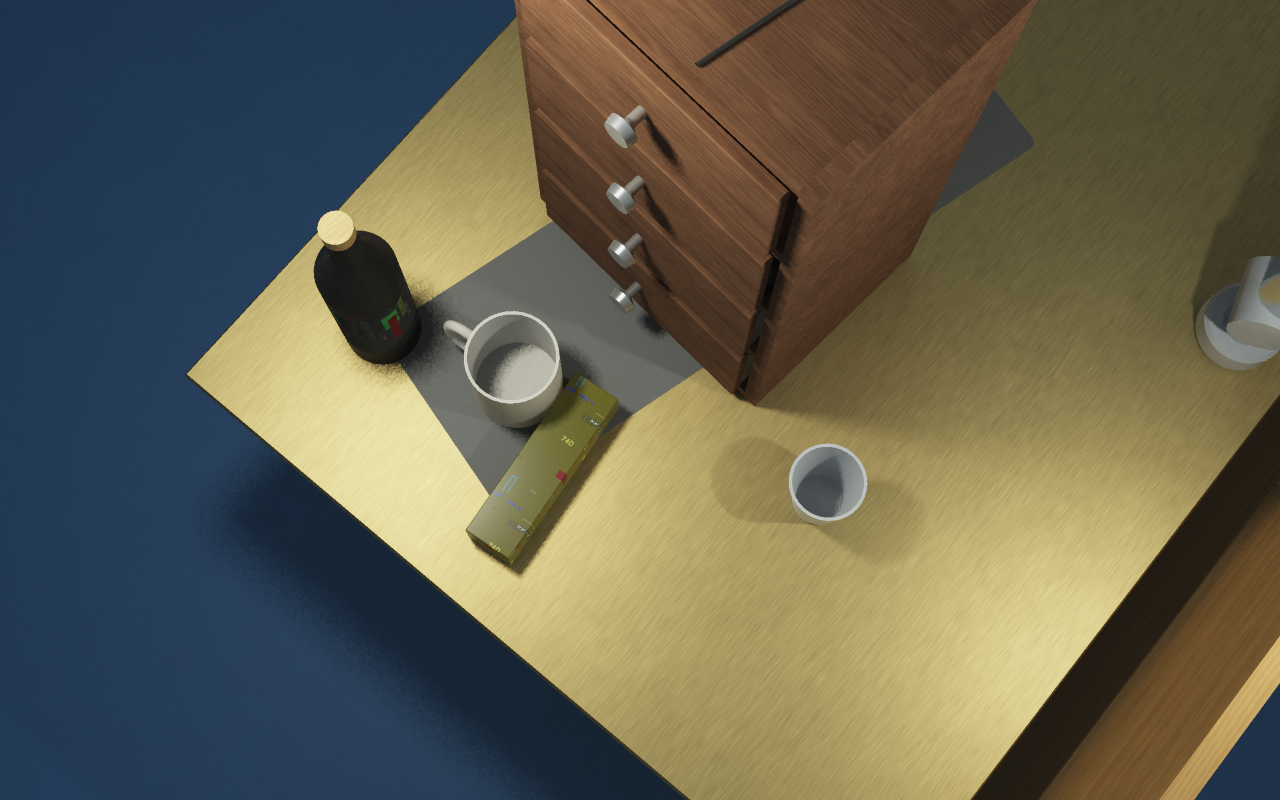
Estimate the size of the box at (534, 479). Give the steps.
Real size ~ 18.8 cm
Edge pixels: (487, 548), (598, 387)
Apparent size = sqrt((598 - 487)**2 + (548 - 387)**2) = 196 px
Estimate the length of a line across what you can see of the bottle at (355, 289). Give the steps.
Real size ~ 7.3 cm
Edge pixels: (326, 304), (400, 268)
Apparent size = sqrt((400 - 326)**2 + (304 - 268)**2) = 82 px
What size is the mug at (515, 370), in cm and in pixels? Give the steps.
Real size ~ 11.3 cm
Edge pixels: (491, 316), (539, 421)
Apparent size = sqrt((539 - 491)**2 + (421 - 316)**2) = 115 px
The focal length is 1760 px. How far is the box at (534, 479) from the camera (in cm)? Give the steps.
Distance = focal length * real size / apparent size = 1760 * 18.8 / 196 = 168.8 cm
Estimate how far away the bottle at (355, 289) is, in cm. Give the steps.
Distance = focal length * real size / apparent size = 1760 * 7.3 / 82 = 156.7 cm
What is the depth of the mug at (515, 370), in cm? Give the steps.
Distance = focal length * real size / apparent size = 1760 * 11.3 / 115 = 172.9 cm
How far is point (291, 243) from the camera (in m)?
2.42
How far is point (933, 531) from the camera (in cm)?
171.8
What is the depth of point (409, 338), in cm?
172.1
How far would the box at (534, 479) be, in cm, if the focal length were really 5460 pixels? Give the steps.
Distance = focal length * real size / apparent size = 5460 * 18.8 / 196 = 523.7 cm
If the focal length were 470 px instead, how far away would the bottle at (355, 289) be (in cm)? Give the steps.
Distance = focal length * real size / apparent size = 470 * 7.3 / 82 = 41.8 cm
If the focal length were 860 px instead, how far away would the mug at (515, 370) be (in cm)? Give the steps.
Distance = focal length * real size / apparent size = 860 * 11.3 / 115 = 84.5 cm
